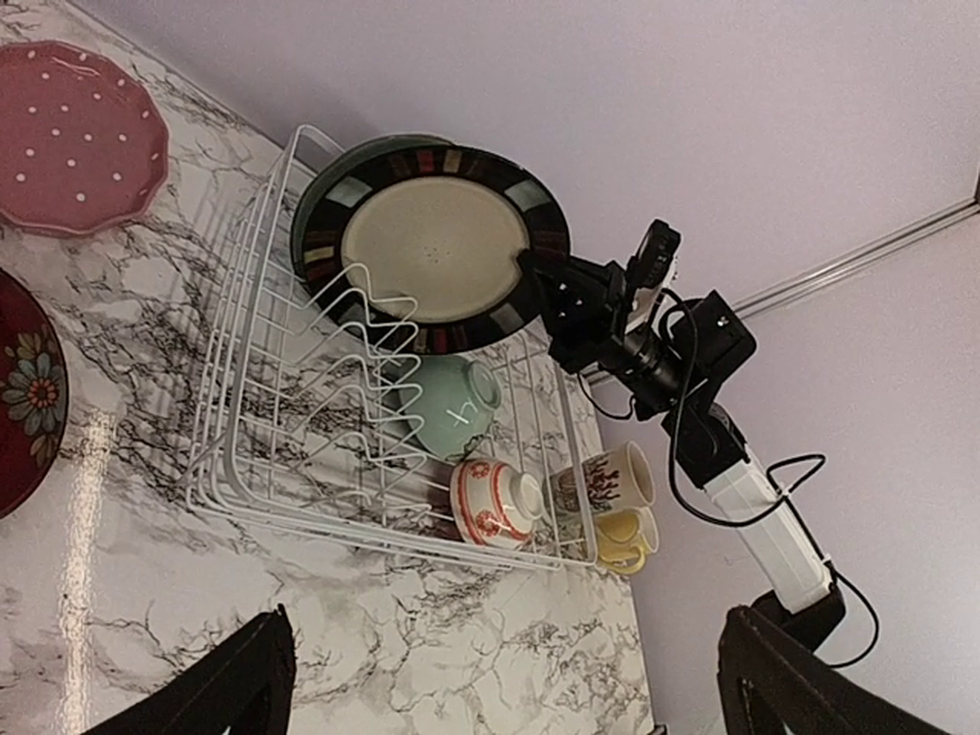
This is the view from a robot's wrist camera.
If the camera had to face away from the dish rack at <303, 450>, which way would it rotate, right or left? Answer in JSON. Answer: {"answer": "right"}
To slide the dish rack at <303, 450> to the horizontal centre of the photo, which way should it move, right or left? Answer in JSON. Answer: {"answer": "right"}
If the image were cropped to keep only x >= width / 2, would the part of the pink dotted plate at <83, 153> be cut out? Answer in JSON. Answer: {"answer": "yes"}
